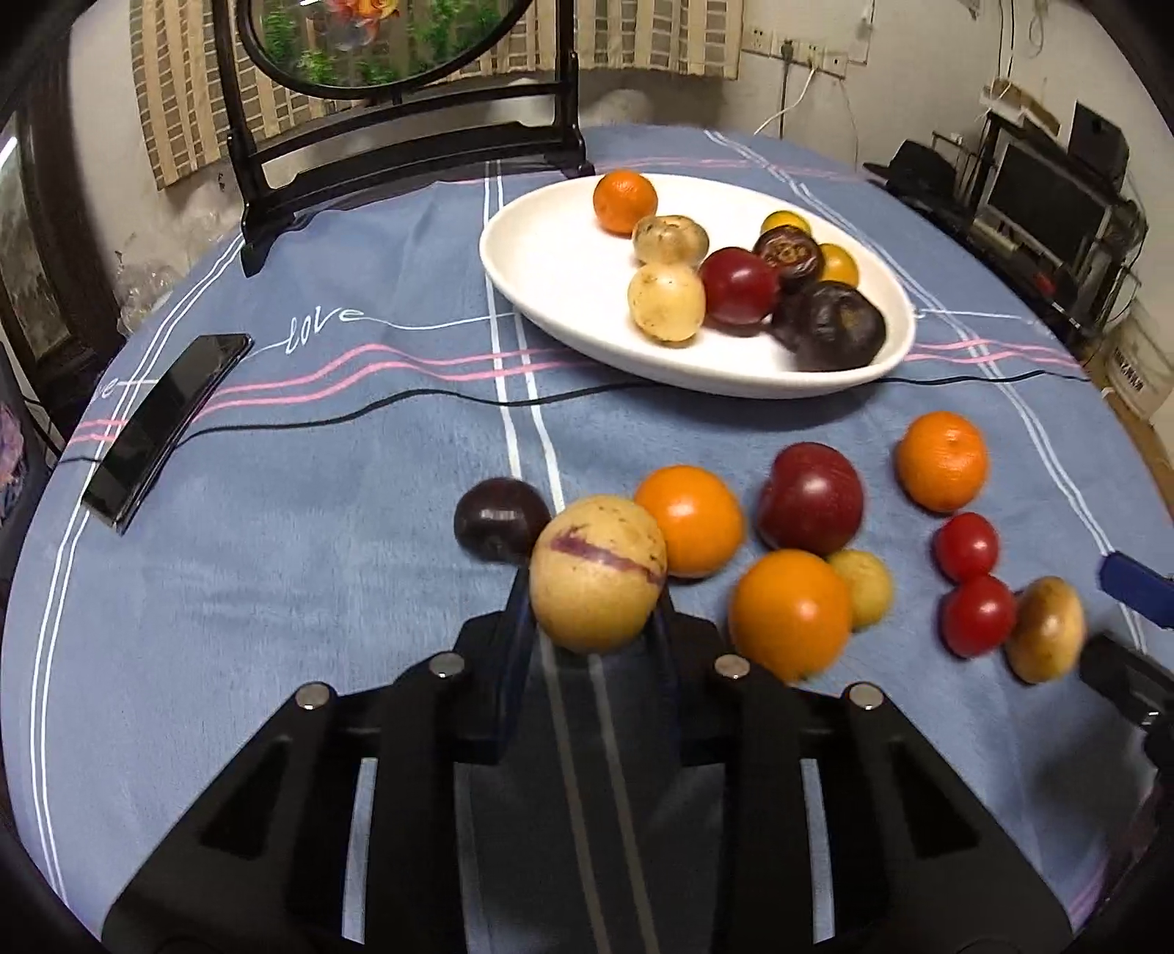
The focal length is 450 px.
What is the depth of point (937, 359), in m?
0.214
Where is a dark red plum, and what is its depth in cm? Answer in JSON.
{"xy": [809, 500], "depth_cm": 12.7}
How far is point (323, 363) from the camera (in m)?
0.208
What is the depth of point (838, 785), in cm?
5.4
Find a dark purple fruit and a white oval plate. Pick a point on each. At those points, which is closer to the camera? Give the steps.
Dark purple fruit: at (500, 518), depth ≈ 13.6 cm
White oval plate: at (558, 294), depth ≈ 23.5 cm
Comparison: 13.6 < 23.5
Closer to the camera: dark purple fruit
